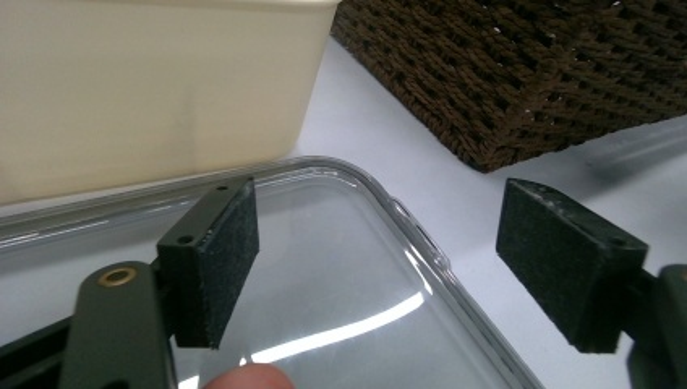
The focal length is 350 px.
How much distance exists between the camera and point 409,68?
0.735 ft

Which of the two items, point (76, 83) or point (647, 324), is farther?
point (76, 83)

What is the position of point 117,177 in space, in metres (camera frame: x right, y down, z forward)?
(-0.085, -0.006, 0.132)

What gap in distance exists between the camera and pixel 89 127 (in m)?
0.112

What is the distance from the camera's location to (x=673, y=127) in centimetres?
32.3

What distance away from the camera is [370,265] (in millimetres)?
141

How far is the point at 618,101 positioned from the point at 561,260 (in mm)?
243

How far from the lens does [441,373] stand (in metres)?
0.118

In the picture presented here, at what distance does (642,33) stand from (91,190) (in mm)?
257

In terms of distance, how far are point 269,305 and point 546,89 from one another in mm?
161

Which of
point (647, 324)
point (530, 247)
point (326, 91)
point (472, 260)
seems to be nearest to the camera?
point (647, 324)

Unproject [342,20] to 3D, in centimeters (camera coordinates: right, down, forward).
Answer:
(0.0, -13.3, 26.7)

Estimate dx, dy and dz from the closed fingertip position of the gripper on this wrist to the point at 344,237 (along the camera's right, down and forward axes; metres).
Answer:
(-0.009, 0.016, 0.036)

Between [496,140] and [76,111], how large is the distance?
0.180 meters

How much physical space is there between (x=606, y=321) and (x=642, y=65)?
0.222m

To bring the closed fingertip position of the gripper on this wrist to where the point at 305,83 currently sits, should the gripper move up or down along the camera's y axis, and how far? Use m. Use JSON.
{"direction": "up", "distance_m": 0.047}

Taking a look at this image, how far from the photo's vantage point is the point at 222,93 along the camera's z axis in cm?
12.5

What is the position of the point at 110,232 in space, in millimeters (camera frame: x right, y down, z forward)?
(-82, 14, 124)

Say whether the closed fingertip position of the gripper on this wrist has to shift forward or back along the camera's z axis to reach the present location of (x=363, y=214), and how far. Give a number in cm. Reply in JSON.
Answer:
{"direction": "forward", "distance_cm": 4.7}

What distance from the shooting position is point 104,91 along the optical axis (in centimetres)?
10.5

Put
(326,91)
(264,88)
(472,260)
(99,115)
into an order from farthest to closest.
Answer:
(326,91) > (472,260) > (264,88) > (99,115)

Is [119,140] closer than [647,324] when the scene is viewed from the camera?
No

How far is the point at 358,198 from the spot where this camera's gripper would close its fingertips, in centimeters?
5.3

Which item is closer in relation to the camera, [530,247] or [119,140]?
[530,247]

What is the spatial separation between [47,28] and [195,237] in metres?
0.071

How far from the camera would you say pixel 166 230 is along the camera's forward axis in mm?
130

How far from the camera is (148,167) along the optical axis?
135 mm
